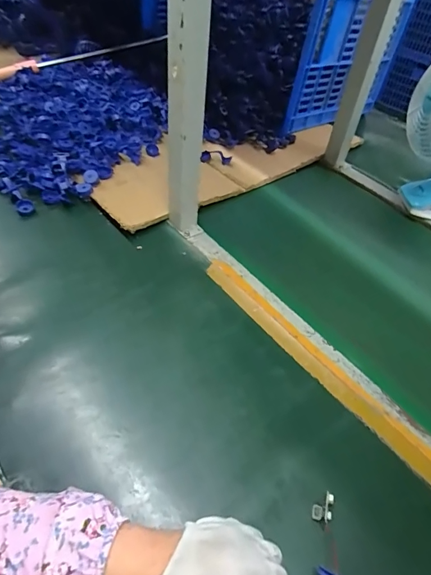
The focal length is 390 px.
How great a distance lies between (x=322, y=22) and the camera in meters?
0.76

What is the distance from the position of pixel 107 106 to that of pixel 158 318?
521mm

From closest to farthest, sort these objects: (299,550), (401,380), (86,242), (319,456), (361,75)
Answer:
1. (299,550)
2. (319,456)
3. (401,380)
4. (86,242)
5. (361,75)

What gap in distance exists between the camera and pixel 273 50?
3.107ft

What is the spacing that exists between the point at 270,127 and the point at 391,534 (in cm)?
82.6

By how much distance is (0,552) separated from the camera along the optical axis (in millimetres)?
321

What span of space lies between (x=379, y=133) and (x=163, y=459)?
1.01 metres

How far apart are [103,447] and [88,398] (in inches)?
2.52

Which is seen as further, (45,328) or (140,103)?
(140,103)

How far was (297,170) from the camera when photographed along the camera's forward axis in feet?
2.81

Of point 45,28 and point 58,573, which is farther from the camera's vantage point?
point 45,28

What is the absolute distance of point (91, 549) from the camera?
0.32 m

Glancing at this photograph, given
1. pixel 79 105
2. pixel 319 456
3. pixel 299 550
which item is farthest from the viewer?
pixel 79 105

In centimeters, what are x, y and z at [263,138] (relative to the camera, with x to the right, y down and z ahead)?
(11.3, -34.9, 88.3)

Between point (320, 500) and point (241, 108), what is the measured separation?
80.1 centimetres

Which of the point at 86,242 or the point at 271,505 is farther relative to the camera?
the point at 86,242

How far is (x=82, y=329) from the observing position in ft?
1.76

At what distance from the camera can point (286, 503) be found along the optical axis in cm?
40.5

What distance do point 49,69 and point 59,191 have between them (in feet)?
1.30

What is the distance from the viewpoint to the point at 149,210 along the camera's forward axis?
2.211ft

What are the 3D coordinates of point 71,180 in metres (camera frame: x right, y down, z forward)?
(-0.271, -0.203, 0.731)

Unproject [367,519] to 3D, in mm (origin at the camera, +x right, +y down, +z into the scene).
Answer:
(156, 237, 397)

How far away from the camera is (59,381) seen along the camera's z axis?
0.49m
